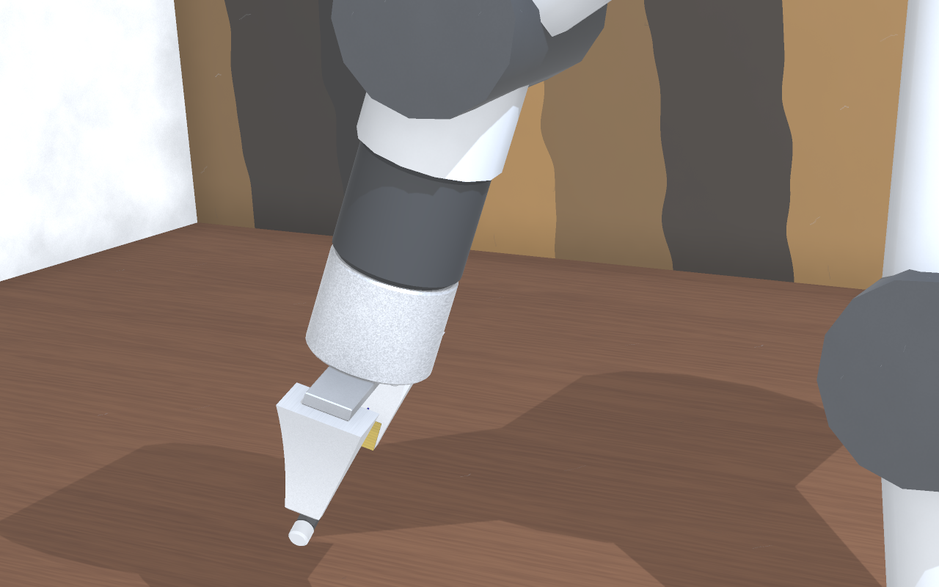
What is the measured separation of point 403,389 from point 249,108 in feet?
3.237

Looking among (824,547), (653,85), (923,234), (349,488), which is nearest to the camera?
(923,234)

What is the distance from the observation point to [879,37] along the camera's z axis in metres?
1.838

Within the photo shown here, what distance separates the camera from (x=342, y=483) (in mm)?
1551

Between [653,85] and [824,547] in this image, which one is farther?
[653,85]

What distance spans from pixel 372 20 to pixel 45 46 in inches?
41.83

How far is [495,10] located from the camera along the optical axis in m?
1.113

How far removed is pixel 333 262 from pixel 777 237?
77.7 cm

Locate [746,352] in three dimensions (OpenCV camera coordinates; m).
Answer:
(0.178, 0.038, 1.756)

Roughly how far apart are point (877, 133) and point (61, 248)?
0.695 meters

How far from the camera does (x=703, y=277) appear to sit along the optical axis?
77.35 inches

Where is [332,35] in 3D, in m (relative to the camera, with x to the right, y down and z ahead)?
(-0.108, -0.204, 2.157)

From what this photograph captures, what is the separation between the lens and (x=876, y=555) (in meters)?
1.360

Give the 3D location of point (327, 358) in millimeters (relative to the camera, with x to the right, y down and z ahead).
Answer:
(-63, 29, 1209)

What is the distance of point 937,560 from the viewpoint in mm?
1091

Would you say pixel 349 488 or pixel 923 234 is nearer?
pixel 923 234

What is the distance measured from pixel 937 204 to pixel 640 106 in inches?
36.68

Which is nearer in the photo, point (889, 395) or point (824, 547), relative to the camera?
point (889, 395)

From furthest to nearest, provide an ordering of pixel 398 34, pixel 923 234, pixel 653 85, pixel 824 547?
pixel 653 85, pixel 824 547, pixel 398 34, pixel 923 234

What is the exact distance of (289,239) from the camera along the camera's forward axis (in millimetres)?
2208

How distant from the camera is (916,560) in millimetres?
1097

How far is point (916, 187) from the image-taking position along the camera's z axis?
3.480 ft

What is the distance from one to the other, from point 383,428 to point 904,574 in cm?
28.9
